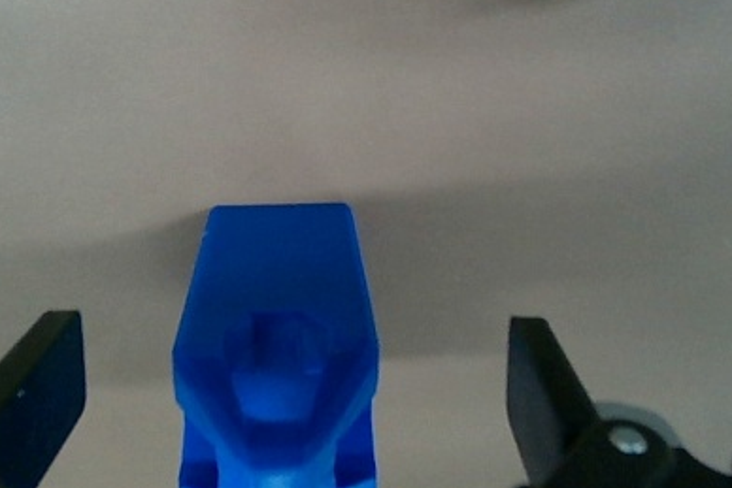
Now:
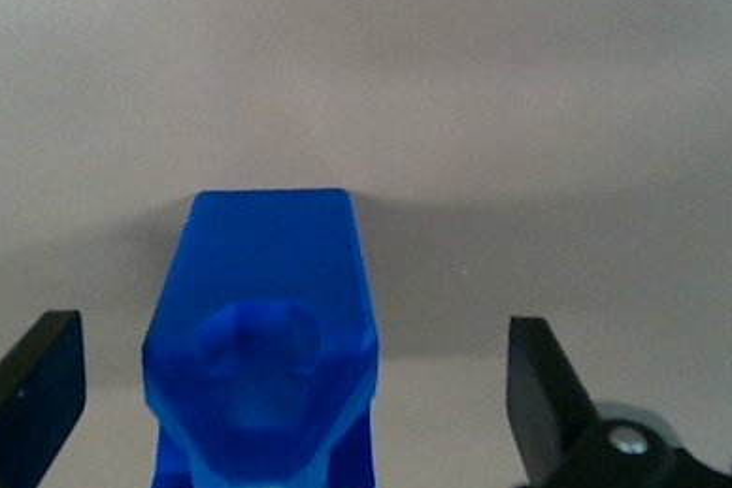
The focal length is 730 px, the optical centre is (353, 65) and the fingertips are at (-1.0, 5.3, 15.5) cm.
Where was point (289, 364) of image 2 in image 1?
[300, 365]
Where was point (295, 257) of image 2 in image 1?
[303, 266]
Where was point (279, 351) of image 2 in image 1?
[291, 354]
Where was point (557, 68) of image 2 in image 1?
[543, 90]
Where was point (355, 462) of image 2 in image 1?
[359, 451]
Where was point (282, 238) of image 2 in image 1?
[290, 249]
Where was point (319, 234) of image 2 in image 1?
[325, 247]
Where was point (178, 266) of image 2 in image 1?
[198, 278]
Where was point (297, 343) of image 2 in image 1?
[306, 347]
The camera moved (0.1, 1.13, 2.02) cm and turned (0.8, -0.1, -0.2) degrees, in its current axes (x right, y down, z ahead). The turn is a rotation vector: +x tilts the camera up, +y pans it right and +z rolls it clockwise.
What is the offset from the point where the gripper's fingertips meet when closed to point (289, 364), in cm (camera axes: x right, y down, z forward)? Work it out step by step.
Match in image 1: (300, 365)
Lens distortion: small
Without the rotation = (300, 365) rotated by (-0.8, 0.1, 0.2) degrees = (300, 377)
Shift in y = 377 − 364 = 13 px
Pixels from centre = 377 − 65 = 312 px
Depth = (focal length × move down − pixels from centre × move ahead) ÷ shift = (730 × 1.13 − 312 × 2.02) ÷ 13 = (824.9 − 630.24) ÷ 13 = 194.66 ÷ 13 = 15.0 cm
Right of the camera = (x − centre x) × depth ÷ focal length = (289 − 353) × 15.0 ÷ 730 = -1.3 cm
Down from the camera = (y − centre y) × depth ÷ focal length = (364 − 65) × 15.0 ÷ 730 = 6.1 cm
Offset = (right, down, depth) − fingertips = (-1.3, 6.1, 15.0) − (-1.0, 5.3, 15.5) = (-0.3, 0.8, -0.5) cm
Between the fingers? yes
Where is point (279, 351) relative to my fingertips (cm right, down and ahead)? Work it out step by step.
Match in image 1: (291, 354)
Lens distortion: small
Without the rotation = (291, 354) rotated by (-0.8, 0.1, 0.2) degrees = (291, 366)
Shift in y = 366 − 351 = 15 px
Pixels from centre = 366 − 65 = 301 px
Depth = (focal length × move down − pixels from centre × move ahead) ÷ shift = (730 × 1.13 − 301 × 2.02) ÷ 15 = (824.9 − 608.02) ÷ 15 = 216.88 ÷ 15 = 14.5 cm
Right of the camera = (x − centre x) × depth ÷ focal length = (279 − 353) × 14.5 ÷ 730 = -1.5 cm
Down from the camera = (y − centre y) × depth ÷ focal length = (351 − 65) × 14.5 ÷ 730 = 5.7 cm
Offset = (right, down, depth) − fingertips = (-1.5, 5.7, 14.5) − (-1.0, 5.3, 15.5) = (-0.5, 0.4, -1.0) cm
Between the fingers? yes
